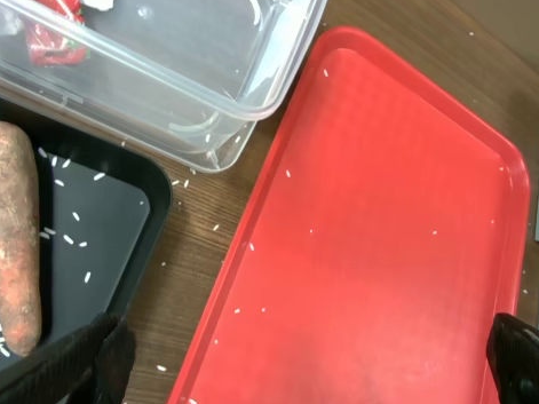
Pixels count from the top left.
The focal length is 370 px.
From the end effector fingertips to the brown stick at column 7, row 242 it is 19.6 cm.
Taken left-right from the claw, the black tray at column 116, row 212 is located 12.7 cm to the left.
The axial distance from the jaws to the black tray at column 116, row 212 is 14.4 cm.
